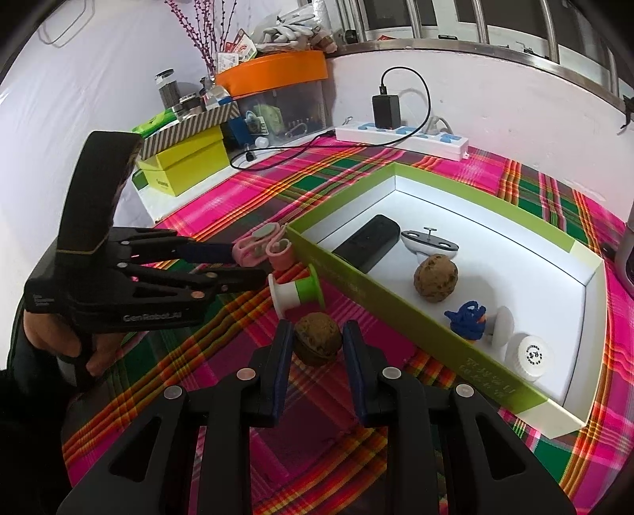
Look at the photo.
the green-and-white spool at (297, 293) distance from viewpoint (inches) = 5.9
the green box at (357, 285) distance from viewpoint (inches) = 5.9
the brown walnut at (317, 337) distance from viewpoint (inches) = 4.5
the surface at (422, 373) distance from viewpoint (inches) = 4.7
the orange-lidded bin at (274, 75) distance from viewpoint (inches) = 14.7
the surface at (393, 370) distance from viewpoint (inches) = 3.1
